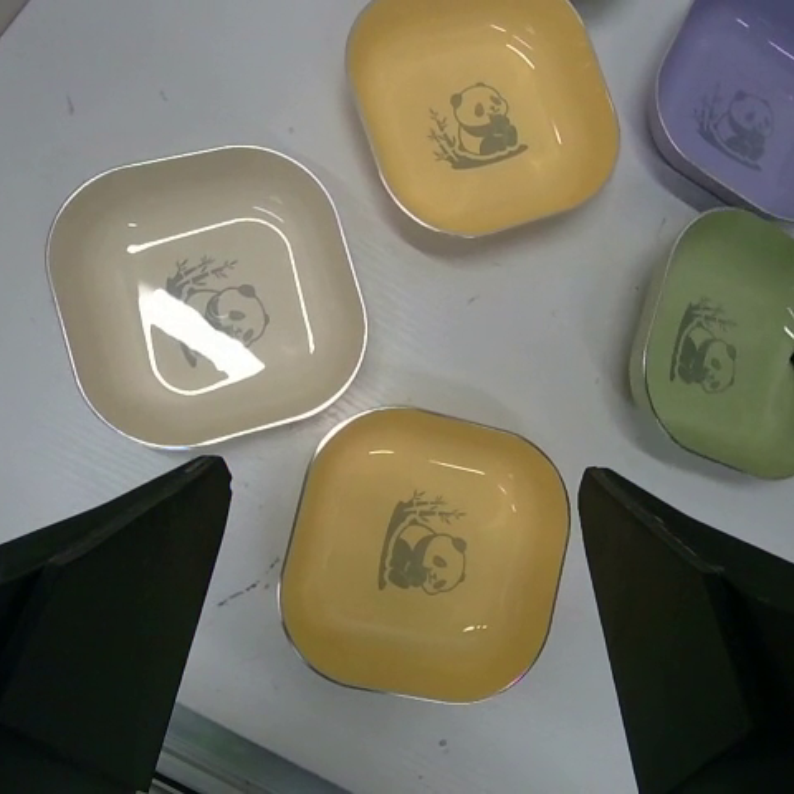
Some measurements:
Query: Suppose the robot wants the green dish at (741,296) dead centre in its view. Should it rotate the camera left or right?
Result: right
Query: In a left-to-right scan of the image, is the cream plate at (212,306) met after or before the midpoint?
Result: before
